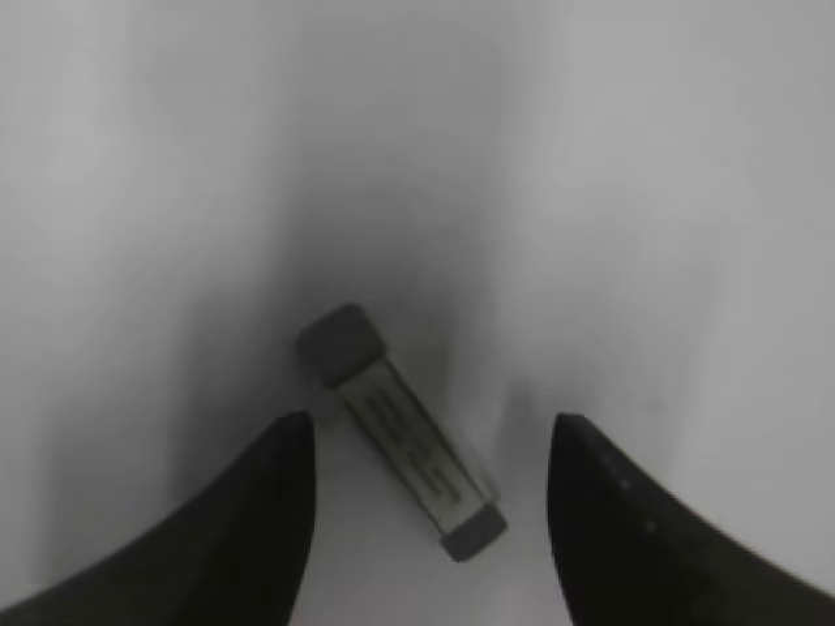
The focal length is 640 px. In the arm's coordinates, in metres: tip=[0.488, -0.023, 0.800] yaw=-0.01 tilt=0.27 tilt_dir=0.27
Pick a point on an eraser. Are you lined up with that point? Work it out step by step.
Eraser: pixel (398, 444)
Going straight down, the gripper lands at: (401, 401)
Gap right in the picture: about -0.001 m
Gap up in the picture: about -0.009 m
Picture right, in the arm's axes = (cos(yaw), sin(yaw)) = (cos(-0.01), sin(-0.01)) = (1.000, -0.010)
Picture up, in the arm's axes = (-sin(yaw), cos(yaw)) = (0.010, 1.000)
Move = gap right * picture right + gap up * picture up = -0.001 * (1.000, -0.010) + (-0.009) * (0.010, 1.000) = (-0.001, -0.009) m
Target = tip + move = (0.488, -0.023) + (-0.001, -0.009) = (0.487, -0.032) m
Distance to move = sqrt((-0.001)^2 + (-0.009)^2) = 0.009 m
Lined up (within 0.02 m)? 0.009 < 0.02, so yes
